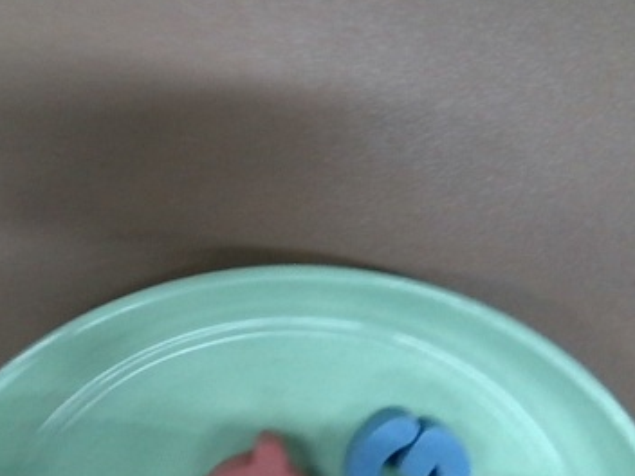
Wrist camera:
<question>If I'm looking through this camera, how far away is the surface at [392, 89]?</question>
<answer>Approx. 0.168 m</answer>
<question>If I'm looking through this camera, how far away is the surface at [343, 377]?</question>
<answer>Approx. 0.174 m</answer>
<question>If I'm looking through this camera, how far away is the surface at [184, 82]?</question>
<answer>Approx. 0.165 m</answer>
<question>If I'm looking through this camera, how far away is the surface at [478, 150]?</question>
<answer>Approx. 0.172 m</answer>
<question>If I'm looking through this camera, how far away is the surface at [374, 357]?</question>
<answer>Approx. 0.173 m</answer>
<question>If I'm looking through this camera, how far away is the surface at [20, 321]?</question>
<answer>Approx. 0.171 m</answer>
